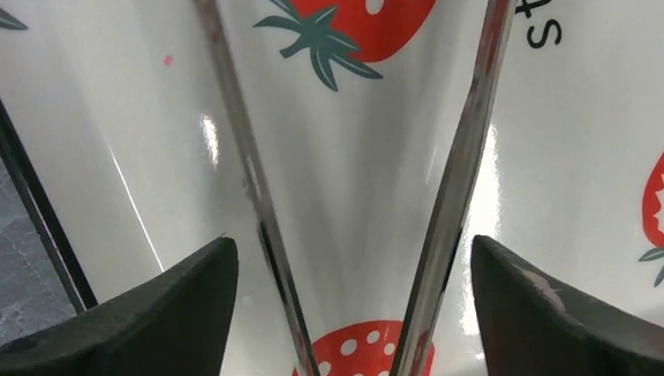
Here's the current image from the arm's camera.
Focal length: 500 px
Is the point at (611,309) farther from the camera than the point at (117,268)? Return a boolean.

False

Find the depth of the point at (352,135).

0.158 m

Next, the distance between the point at (611,309) and the point at (315,160).

0.095 m

How far into the scene is the point at (638,306), counting from the camera?

0.171 m

What distance is the point at (265,256) from the camera at?

0.165 m

Next, the distance between the point at (108,277) and the point at (265,256).

0.048 m

what is distance of the point at (108,277) to the camera

0.157 m

